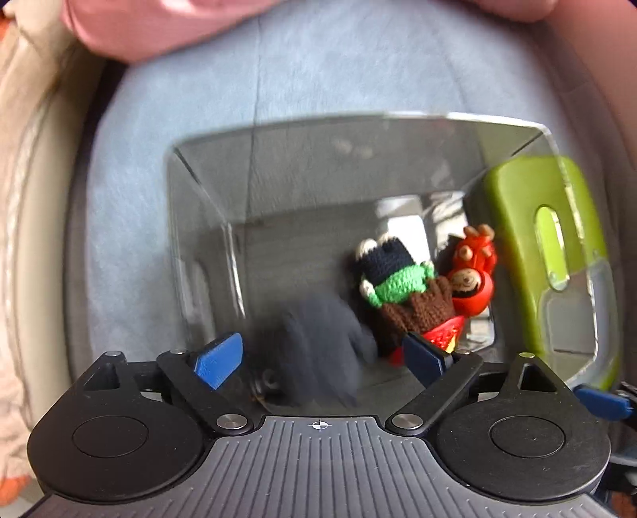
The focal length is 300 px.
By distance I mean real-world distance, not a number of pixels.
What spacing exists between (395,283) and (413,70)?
0.314 m

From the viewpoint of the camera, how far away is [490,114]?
1.108 ft

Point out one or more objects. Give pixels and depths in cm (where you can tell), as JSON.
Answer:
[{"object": "knitted doll", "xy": [398, 295], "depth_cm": 24.8}, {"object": "dark grey plush toy", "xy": [323, 355]}, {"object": "grey blanket", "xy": [279, 80], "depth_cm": 31.7}, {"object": "clear smoky storage box", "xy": [207, 223]}]

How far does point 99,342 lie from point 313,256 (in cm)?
24.9

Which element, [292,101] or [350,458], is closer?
[350,458]

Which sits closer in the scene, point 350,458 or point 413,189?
point 350,458

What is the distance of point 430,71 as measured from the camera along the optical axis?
0.345m

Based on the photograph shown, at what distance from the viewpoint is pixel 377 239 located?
297 millimetres

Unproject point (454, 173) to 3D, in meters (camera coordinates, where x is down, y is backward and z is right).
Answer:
(-0.089, -0.265, 0.137)

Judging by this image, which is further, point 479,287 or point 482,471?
point 479,287

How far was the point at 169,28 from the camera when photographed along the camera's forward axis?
0.258 metres

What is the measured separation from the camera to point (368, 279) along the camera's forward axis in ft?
0.882

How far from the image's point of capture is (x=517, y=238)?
0.278 m

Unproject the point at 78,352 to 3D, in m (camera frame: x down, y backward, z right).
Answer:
(0.099, -0.239, -0.265)

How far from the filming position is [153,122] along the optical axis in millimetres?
285

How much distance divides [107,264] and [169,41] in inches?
12.10

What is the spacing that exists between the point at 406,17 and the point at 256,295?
1.664ft

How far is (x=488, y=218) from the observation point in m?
0.302
